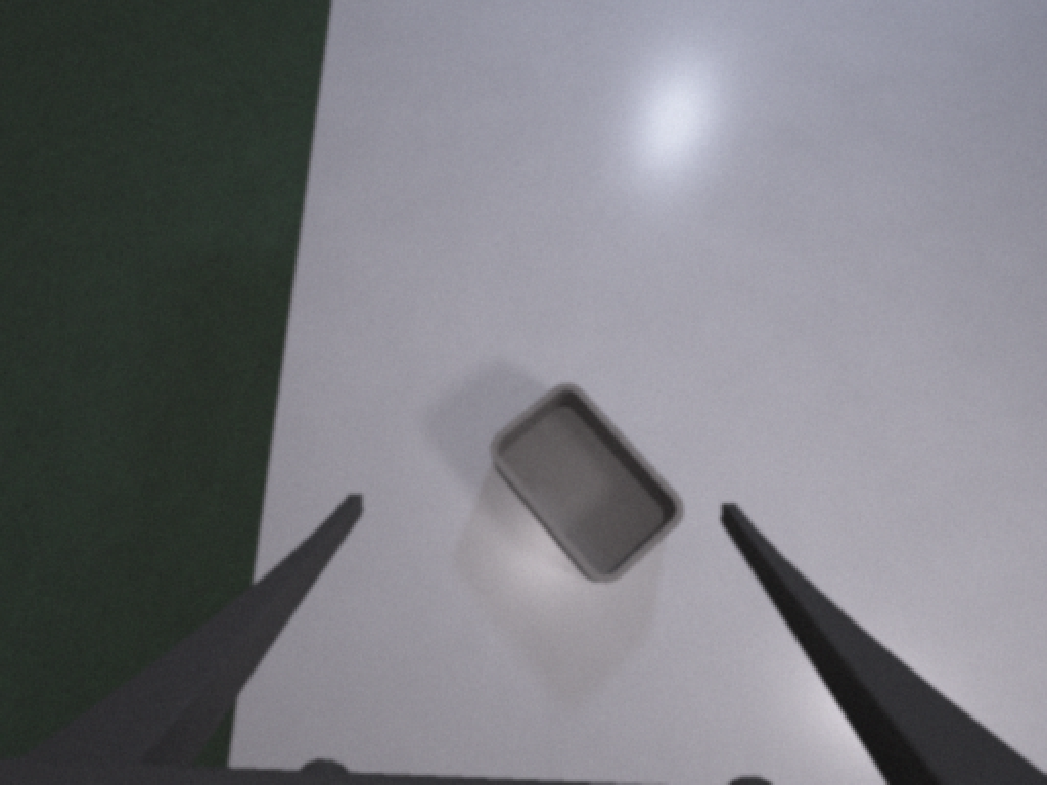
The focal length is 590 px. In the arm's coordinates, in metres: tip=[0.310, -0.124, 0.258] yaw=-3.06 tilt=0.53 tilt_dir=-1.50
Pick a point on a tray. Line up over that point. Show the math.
Tray: pixel (585, 483)
Spot straight below the gripper: (534, 555)
Error right in the picture ≈ 0.040 m
Error up in the picture ≈ 0.056 m
Picture right, in the arm's axes = (cos(yaw), sin(yaw)) = (cos(-3.06), sin(-3.06)) = (-0.997, -0.082)
Picture up, in the arm's axes = (-sin(yaw), cos(yaw)) = (0.082, -0.997)
Move = error right · picture right + error up · picture up = 0.040 · (-0.997, -0.082) + 0.056 · (0.082, -0.997) = (-0.035, -0.059) m
Target = tip + move = (0.310, -0.124) + (-0.035, -0.059) = (0.275, -0.183) m
Distance to move = √((-0.035)² + (-0.059)²) = 0.069 m
Lined up before the move (within 0.02 m)? 0.069 ≥ 0.02, so no
